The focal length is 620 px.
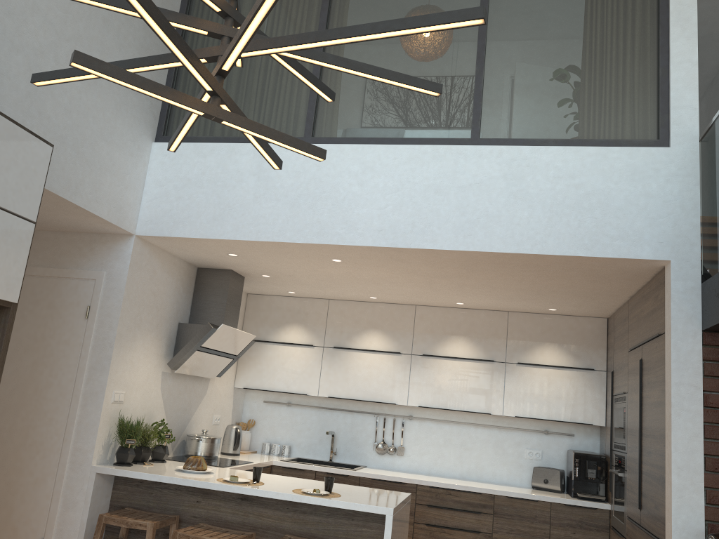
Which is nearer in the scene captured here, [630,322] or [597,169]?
[597,169]

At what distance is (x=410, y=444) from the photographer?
596cm

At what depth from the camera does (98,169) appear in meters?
3.92

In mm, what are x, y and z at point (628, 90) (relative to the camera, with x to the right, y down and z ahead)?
(1687, -1127, 3911)

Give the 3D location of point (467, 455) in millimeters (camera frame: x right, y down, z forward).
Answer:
(1009, 1739, 5831)

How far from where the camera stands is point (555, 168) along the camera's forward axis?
3.84 m

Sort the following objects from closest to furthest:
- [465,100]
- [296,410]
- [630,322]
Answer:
1. [465,100]
2. [630,322]
3. [296,410]

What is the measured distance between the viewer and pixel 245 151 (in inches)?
170

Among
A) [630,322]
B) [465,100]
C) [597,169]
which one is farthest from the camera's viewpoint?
[630,322]

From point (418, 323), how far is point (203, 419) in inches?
84.3

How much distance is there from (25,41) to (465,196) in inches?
103

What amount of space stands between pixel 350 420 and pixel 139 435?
93.6 inches

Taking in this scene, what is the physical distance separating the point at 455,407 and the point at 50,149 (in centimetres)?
398

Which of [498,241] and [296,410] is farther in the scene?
[296,410]

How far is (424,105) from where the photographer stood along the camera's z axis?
4176mm

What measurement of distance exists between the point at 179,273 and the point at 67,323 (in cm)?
95

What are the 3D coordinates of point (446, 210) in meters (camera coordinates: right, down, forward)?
(0.55, -0.37, 3.92)

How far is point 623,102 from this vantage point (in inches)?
154

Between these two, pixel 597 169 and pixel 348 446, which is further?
pixel 348 446

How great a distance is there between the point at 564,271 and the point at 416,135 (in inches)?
52.3

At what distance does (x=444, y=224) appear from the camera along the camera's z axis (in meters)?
3.91

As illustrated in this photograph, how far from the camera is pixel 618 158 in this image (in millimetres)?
3776

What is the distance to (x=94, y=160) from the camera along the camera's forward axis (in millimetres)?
3881
